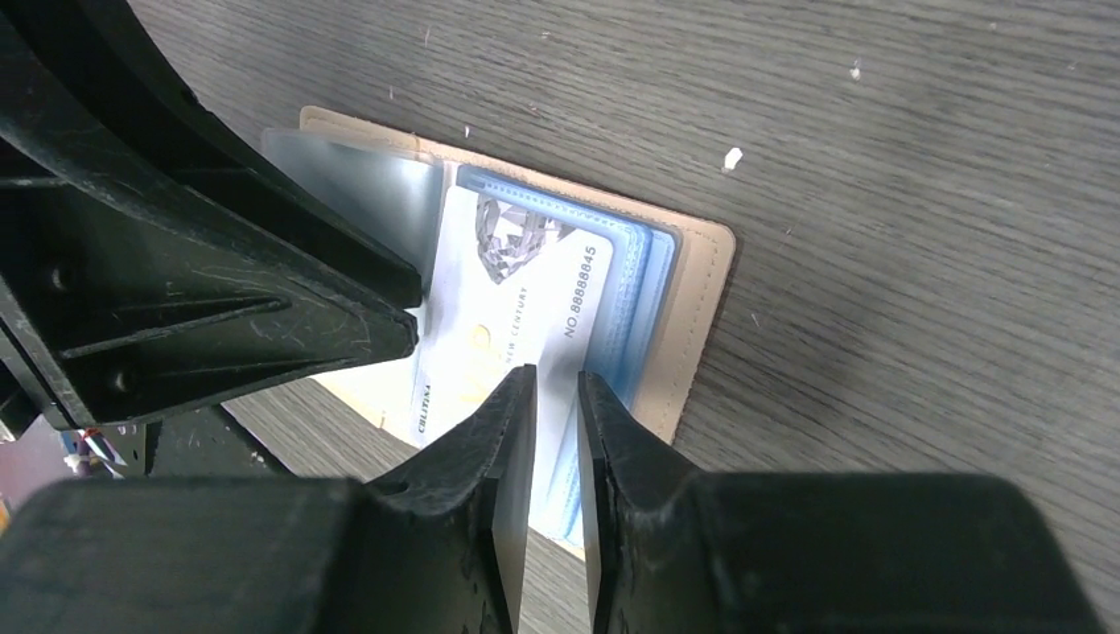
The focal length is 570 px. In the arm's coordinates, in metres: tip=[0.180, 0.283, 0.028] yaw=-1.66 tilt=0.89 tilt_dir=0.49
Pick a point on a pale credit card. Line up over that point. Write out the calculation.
Pale credit card: pixel (519, 274)
Going straight down, the gripper lands at: (568, 377)
Error right in the image ≈ -0.016 m
Error up in the image ≈ 0.028 m
Image right, in the arm's axes = (cos(yaw), sin(yaw)) = (cos(-1.66), sin(-1.66)) = (-0.089, -0.996)
Image up, in the arm's axes = (-sin(yaw), cos(yaw)) = (0.996, -0.089)
Move = error right × image right + error up × image up = -0.016 × (-0.089, -0.996) + 0.028 × (0.996, -0.089) = (0.029, 0.013) m
Target = tip + move = (0.180, 0.283) + (0.029, 0.013) = (0.209, 0.296) m
Distance to move = √(0.029² + 0.013²) = 0.032 m
Lined up already (within 0.02 m)? 0.032 ≥ 0.02, so no
